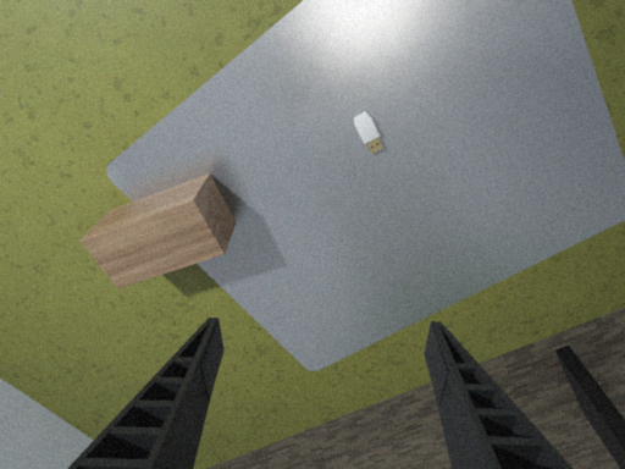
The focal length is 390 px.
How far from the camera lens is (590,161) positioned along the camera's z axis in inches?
14.72

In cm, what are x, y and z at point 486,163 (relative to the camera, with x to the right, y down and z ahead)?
(16.7, -6.8, 37.5)

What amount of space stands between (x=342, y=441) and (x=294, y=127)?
5.533 feet

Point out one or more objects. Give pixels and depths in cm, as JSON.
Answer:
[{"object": "plug", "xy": [368, 132], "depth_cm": 35.3}, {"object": "block", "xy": [161, 232], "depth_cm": 34.4}]

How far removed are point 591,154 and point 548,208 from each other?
6.1cm

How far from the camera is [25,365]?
1.696 feet

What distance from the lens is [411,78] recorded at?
337 mm

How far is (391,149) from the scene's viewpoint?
14.50 inches

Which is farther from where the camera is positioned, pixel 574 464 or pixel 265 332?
pixel 574 464

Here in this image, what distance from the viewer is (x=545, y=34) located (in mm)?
320

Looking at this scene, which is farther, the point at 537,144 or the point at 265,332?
the point at 265,332

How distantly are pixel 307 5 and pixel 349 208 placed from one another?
0.602ft

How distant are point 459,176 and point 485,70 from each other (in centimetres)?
9.6

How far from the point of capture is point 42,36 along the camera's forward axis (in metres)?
0.32

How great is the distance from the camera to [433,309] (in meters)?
0.47

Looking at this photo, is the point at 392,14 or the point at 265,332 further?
the point at 265,332

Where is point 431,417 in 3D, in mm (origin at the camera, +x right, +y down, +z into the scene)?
(493, 757, 1621)

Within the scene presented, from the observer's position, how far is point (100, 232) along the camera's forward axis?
34.5 centimetres
